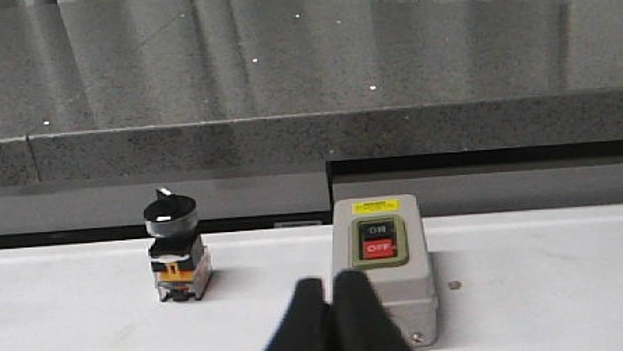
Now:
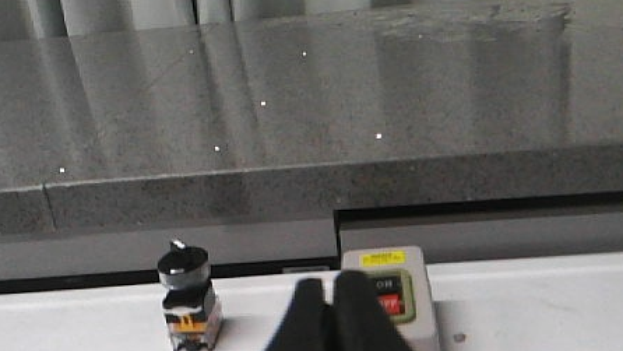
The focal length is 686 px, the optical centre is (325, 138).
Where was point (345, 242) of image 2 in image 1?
[338, 193]
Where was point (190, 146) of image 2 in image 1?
[179, 99]
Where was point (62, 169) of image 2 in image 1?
[46, 122]
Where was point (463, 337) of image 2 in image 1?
[458, 285]
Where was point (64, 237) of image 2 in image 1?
[49, 191]
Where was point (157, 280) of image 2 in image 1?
[144, 232]
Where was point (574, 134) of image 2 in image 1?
[574, 83]
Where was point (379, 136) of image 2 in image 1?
[373, 88]
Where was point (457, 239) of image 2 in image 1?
[452, 193]
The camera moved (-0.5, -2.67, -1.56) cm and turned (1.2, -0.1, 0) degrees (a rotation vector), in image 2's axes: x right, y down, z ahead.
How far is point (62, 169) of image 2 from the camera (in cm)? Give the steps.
In image 1: (46, 122)
Lens distortion: small
With the camera's turn undone = (46, 122) rotated by (-1.2, 0.1, 0) degrees = (47, 136)
Parallax in y = 136 - 169 = -33 px
Pixels from centre = 136 - 138 = -2 px
Depth = (focal length * move down - pixels from centre * move ahead) / parallax = (686 * (-2.67) - (-2) * (-1.56)) / (-33) = (-1831.62 - 3.12) / (-33) = -1834.74 / (-33) = 55.6 cm
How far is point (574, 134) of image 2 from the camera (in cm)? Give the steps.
In image 1: (574, 83)
Lens distortion: small
With the camera's turn undone = (574, 83) rotated by (-1.2, 0.1, 0) degrees = (575, 97)
Parallax in y = 97 - 134 = -37 px
Pixels from centre = 97 - 138 = -41 px
Depth = (focal length * move down - pixels from centre * move ahead) / parallax = (686 * (-2.67) - (-41) * (-1.56)) / (-37) = (-1831.62 - 63.96) / (-37) = -1895.58 / (-37) = 51.2 cm
